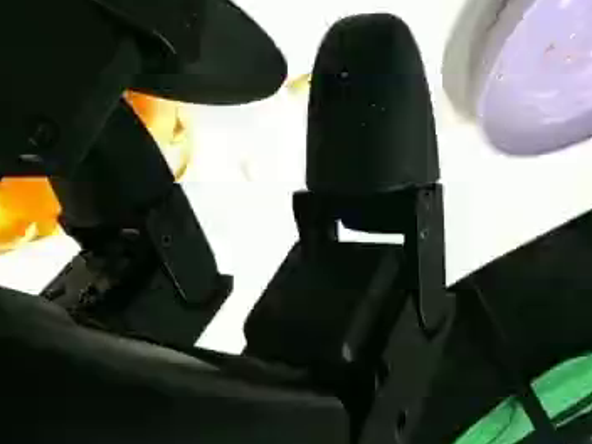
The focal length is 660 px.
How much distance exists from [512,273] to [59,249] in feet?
2.314

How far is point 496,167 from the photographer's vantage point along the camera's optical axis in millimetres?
438

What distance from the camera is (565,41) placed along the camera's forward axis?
345 mm

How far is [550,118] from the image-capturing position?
390 millimetres

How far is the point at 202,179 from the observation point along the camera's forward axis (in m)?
0.312

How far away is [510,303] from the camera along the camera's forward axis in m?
0.865

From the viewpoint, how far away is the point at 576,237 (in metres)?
0.898

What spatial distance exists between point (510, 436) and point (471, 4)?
74.9 cm

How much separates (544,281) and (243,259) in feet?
2.006

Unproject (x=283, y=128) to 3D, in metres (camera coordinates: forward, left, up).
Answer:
(0.307, 0.005, 0.043)

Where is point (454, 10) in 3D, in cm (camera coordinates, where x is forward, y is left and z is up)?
(29.1, -7.1, 9.4)

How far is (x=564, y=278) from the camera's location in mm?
872

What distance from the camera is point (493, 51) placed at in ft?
0.999

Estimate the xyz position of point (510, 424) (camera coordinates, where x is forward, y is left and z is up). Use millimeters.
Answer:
(855, -288, -274)

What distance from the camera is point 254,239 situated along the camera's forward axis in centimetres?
37.5
